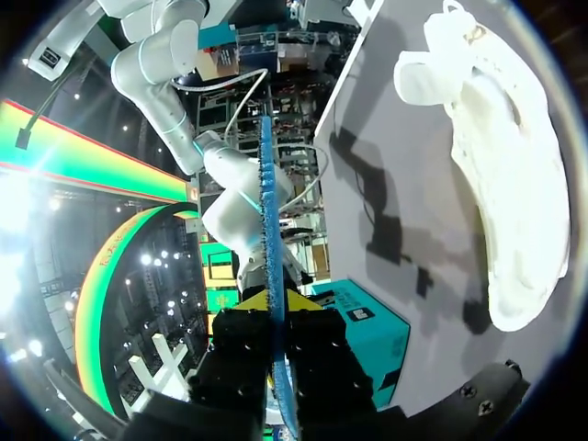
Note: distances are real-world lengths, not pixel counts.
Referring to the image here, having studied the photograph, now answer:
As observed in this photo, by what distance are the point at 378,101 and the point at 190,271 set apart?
6.912m

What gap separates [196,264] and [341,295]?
267.56 inches

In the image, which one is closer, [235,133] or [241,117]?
[235,133]

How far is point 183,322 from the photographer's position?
502.5cm

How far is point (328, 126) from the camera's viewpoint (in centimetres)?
66.5

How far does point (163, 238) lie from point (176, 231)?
72.1 centimetres

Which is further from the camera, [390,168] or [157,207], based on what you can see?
[157,207]

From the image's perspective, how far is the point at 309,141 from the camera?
98.58 inches

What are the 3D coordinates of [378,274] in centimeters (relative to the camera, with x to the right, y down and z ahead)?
(22.6, 13.6, 42.6)

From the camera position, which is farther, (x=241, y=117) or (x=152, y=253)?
(x=152, y=253)

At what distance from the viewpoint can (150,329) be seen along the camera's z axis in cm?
362.0

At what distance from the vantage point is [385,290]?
1.290 ft

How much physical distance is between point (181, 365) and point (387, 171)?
7206 mm

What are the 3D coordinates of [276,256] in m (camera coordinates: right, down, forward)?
(-0.005, 0.019, 0.095)

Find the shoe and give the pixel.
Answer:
(497, 184)

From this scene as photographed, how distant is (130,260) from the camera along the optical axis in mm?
3487

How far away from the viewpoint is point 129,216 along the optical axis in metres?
3.804

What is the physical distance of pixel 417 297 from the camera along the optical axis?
0.272 m
